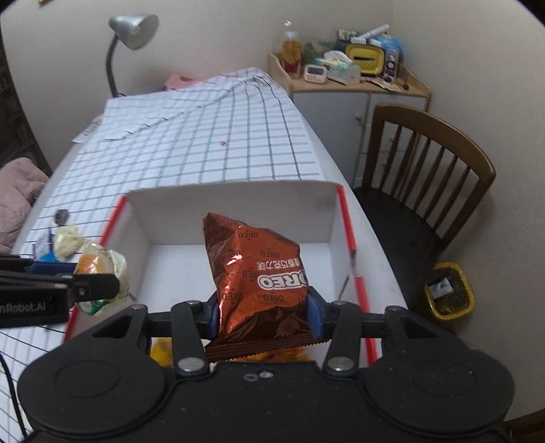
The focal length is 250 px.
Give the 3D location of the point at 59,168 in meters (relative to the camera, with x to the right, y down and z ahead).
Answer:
(-0.687, -0.210, 0.605)

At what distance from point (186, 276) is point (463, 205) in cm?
80.7

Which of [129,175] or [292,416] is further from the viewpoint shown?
[129,175]

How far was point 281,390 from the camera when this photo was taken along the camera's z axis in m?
0.049

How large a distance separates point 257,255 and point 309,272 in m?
0.215

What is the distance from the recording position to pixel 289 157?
51.3cm

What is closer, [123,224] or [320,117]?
[123,224]

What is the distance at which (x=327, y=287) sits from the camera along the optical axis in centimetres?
31.9

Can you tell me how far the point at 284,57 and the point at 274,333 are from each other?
37.10 inches

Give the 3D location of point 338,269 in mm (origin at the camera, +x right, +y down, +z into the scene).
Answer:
(84, 45, 294)

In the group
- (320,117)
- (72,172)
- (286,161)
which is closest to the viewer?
(286,161)

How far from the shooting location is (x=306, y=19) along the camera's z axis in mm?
786

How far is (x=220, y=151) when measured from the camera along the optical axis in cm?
54.9

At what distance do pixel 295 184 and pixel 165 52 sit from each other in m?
0.993

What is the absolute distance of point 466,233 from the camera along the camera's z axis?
0.766 m

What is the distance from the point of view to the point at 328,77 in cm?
78.7

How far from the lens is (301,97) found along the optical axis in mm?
760

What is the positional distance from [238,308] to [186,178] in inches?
16.92

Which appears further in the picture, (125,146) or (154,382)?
(125,146)

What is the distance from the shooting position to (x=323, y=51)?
0.839m

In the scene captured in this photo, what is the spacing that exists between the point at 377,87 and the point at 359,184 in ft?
1.473

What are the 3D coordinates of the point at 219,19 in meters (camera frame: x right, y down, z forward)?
(-0.198, -0.862, 0.749)

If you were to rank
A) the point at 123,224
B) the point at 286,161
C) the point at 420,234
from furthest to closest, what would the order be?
the point at 420,234 → the point at 286,161 → the point at 123,224
